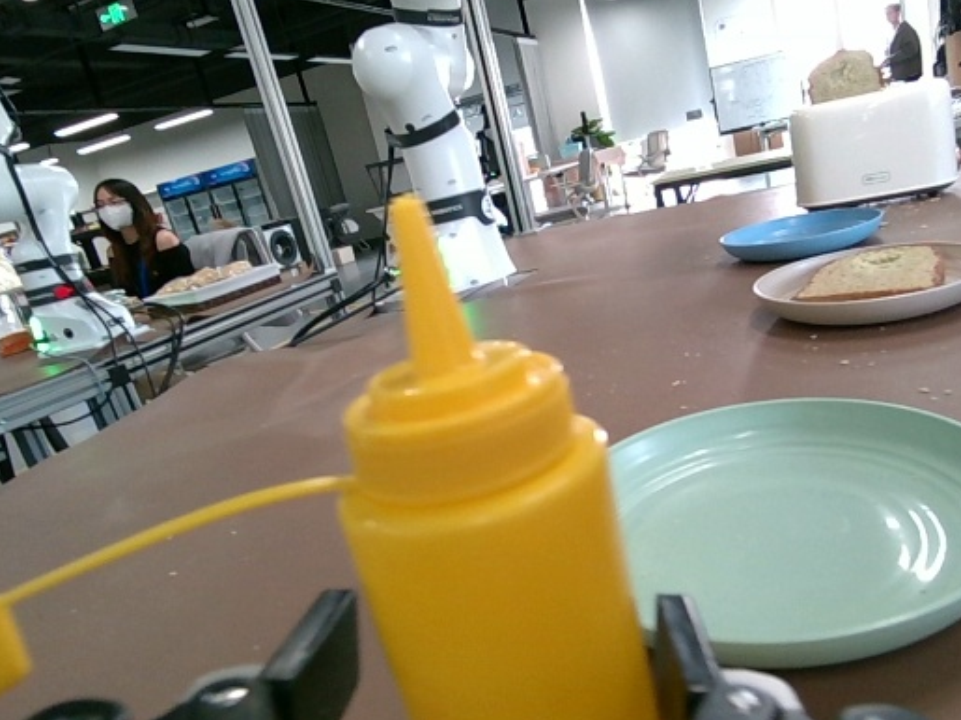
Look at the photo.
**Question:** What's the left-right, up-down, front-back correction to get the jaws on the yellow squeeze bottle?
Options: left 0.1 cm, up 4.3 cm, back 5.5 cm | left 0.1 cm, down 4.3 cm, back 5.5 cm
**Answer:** left 0.1 cm, up 4.3 cm, back 5.5 cm

